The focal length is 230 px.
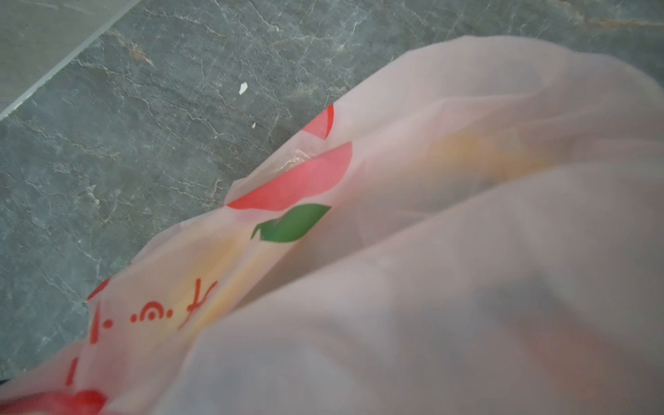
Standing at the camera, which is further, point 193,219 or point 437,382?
point 193,219

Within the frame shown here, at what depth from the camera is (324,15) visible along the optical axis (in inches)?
7.66

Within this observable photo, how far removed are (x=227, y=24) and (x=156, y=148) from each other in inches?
4.74

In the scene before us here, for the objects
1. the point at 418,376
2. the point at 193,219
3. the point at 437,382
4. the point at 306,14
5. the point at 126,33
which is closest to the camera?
the point at 418,376

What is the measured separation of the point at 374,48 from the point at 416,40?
1.26 inches

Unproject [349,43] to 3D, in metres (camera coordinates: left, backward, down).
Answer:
(-0.025, -0.187, -0.123)

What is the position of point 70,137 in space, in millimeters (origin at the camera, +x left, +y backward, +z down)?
(221, -208, -59)

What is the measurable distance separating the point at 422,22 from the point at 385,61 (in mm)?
42

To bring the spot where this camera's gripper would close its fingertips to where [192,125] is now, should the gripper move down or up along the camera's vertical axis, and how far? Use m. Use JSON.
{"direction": "up", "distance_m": 0.114}

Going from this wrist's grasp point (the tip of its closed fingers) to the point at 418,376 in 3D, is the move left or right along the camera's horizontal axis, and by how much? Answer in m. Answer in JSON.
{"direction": "right", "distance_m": 0.030}

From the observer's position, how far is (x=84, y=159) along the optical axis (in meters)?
0.201

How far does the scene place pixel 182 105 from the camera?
0.198 metres

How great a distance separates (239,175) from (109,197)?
0.368 ft

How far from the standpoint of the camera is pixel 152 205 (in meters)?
0.184

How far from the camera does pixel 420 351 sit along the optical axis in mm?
131

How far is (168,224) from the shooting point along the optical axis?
0.179 m

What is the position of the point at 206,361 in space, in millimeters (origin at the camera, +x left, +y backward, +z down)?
(61, -127, 79)

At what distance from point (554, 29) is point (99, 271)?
1.237 feet

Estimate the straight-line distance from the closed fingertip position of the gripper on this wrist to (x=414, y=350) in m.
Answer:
0.072

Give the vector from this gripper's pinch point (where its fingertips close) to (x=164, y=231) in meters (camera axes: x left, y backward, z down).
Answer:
(0.117, -0.084, -0.033)

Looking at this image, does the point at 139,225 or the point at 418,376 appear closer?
the point at 418,376

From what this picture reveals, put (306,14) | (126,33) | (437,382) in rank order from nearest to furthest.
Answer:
(437,382), (306,14), (126,33)

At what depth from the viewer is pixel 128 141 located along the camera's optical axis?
7.81 inches

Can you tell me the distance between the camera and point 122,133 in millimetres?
201

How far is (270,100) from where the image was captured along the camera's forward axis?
18.7 cm

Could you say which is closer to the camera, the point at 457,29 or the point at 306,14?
the point at 457,29

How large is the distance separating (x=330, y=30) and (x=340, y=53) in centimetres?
2.3
